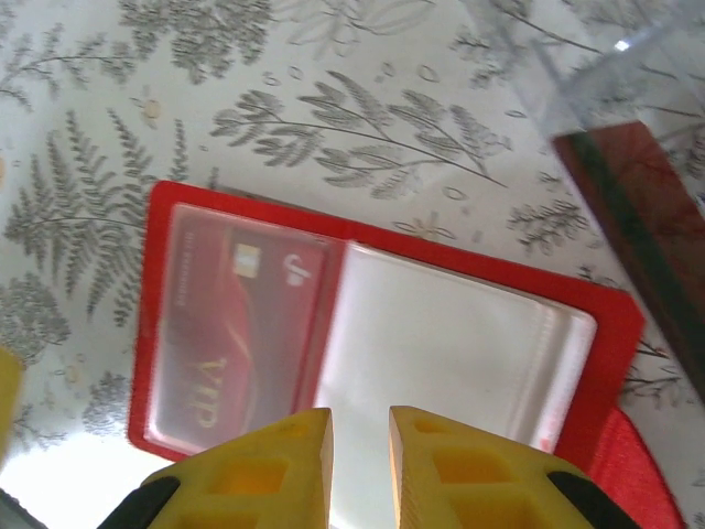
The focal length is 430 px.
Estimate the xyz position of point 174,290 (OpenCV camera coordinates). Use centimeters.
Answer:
(-6.5, 0.9, 15.4)

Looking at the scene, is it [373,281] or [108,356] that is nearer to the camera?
[373,281]

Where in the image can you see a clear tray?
[595,87]

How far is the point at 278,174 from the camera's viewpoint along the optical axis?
156mm

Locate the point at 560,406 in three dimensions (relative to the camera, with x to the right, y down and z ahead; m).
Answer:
(0.058, 0.040, 0.121)

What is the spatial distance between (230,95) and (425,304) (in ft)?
0.349

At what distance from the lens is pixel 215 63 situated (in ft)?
0.537

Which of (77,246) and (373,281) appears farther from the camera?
(77,246)

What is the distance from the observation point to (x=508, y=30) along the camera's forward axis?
0.388 feet

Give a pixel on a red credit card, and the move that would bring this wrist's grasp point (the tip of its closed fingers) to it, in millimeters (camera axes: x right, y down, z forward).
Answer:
(237,330), offset (-43, -12, 58)

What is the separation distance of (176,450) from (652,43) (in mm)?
198

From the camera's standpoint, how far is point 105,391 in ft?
0.693

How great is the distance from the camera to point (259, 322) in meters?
0.149

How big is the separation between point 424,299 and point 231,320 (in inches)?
2.66

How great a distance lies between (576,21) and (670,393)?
9.9 centimetres

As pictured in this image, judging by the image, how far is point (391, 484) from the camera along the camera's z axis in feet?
0.479

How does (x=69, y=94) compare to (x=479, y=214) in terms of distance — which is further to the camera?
(x=69, y=94)

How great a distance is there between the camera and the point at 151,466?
20.1 cm

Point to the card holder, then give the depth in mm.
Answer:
[375, 330], 144 mm

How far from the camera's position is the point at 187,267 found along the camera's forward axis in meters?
0.151
